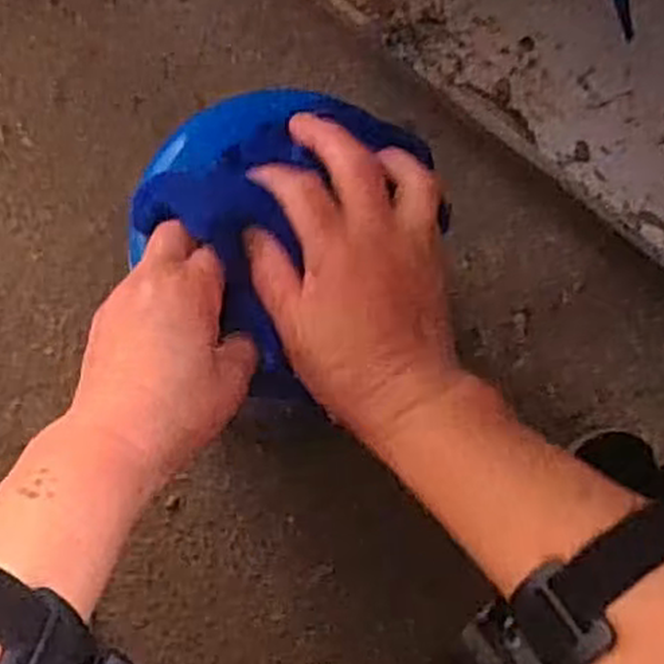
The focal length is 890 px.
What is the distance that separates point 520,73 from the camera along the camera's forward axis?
2.101 feet

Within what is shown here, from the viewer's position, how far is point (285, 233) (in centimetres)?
39.8

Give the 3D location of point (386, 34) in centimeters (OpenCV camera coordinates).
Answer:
(3.7, -21.2, 63.8)

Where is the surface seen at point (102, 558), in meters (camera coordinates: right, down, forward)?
(-0.085, 0.084, 0.322)

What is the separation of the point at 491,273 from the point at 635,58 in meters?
0.18

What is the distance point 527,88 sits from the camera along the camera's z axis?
2.097 feet

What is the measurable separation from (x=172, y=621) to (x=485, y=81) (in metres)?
0.45

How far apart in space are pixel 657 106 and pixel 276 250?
0.37 metres

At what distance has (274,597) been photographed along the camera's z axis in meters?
0.67

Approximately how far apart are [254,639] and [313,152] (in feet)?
1.32

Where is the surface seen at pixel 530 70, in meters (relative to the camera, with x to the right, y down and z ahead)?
(0.137, -0.184, 0.641)

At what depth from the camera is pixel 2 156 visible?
0.68m

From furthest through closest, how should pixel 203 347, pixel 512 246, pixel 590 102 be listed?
pixel 512 246 > pixel 590 102 > pixel 203 347

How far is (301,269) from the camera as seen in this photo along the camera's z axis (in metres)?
0.40

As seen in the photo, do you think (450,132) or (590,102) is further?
(450,132)

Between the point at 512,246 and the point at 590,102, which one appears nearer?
the point at 590,102

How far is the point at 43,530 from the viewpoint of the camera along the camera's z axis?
1.015ft

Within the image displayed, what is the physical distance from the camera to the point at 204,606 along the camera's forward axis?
66.4cm

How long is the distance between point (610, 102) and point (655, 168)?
0.06 metres

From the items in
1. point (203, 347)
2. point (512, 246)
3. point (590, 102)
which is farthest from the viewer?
point (512, 246)

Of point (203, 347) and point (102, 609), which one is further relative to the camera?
point (102, 609)

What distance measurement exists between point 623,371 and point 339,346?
1.229 feet

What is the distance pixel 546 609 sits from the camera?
32.4cm
